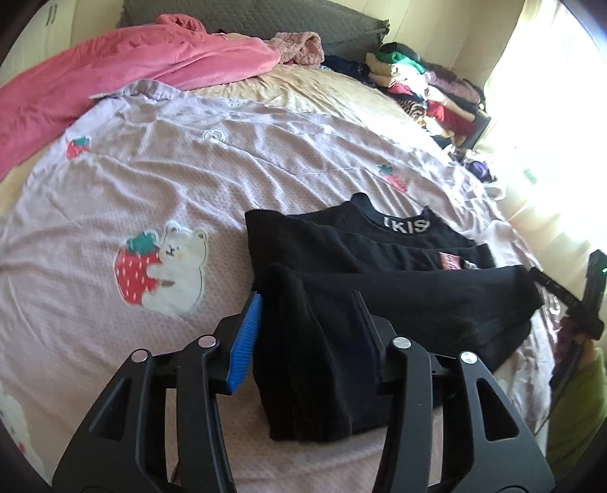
[request] Is the point at (310, 148) nearer to the point the photo was taken from than the point at (486, 308)?
[reply] No.
[request] what depth is the point at (217, 390) at
[reply] 6.1 cm.
[request] Need to know the nearer one: the point at (435, 247) or the point at (207, 294).
[reply] The point at (207, 294).
[request] Please determine how far apart the point at (217, 390) and the point at (207, 294) are.
[reply] 12.5 cm.
[request] Let me know the depth of the point at (209, 328).
[reply] 15.9 cm.
[request] What's the straight distance from the point at (435, 247) over to the point at (310, 148)?
[reply] 23.6 cm.
[request] i need the depth for the point at (114, 288)
[reply] 14.6 cm.
